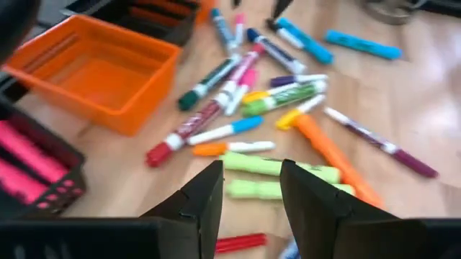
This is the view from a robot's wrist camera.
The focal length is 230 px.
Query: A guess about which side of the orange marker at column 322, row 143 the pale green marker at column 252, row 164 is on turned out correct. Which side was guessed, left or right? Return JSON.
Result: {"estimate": "left"}
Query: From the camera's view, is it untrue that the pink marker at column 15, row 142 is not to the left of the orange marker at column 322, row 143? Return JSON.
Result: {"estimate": "yes"}
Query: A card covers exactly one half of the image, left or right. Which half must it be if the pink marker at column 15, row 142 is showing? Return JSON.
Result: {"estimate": "right"}
